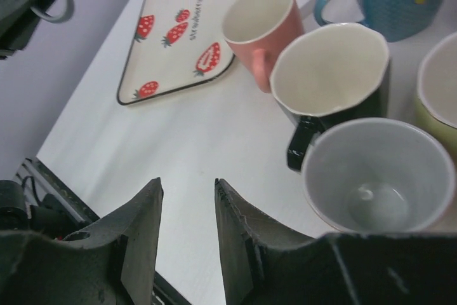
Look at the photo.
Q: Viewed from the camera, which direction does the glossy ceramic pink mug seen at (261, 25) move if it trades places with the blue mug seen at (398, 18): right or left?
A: Right
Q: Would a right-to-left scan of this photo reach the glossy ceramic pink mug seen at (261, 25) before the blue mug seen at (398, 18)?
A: No
